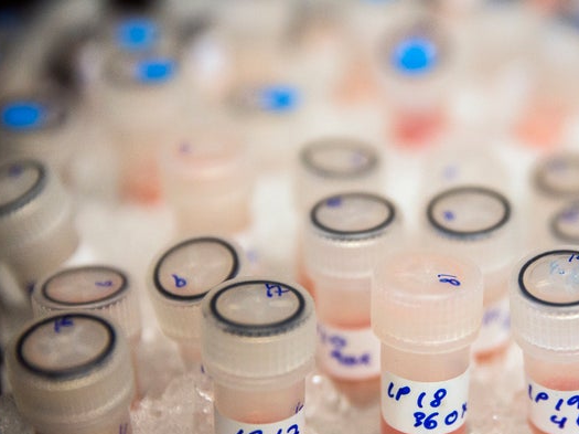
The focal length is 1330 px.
<question>I'd like to know the distance between the black ring on cap at (73,369) and the plastic vial at (425,358).</question>
<answer>1.6 inches</answer>
<question>What is the depth value of the plastic vial at (425,358)?</question>
<answer>6.2 inches</answer>
<question>Roughly how far is point (172,257) from the white plastic cap at (70,370) in the actual scene?</question>
<answer>1.1 inches</answer>
<question>What's the depth of the black ring on cap at (73,369) in this frame?</question>
<answer>5.7 inches</answer>
<question>checking depth order, the white plastic cap at (70,370) or point (172,257) nearer the camera?</question>
<answer>the white plastic cap at (70,370)</answer>
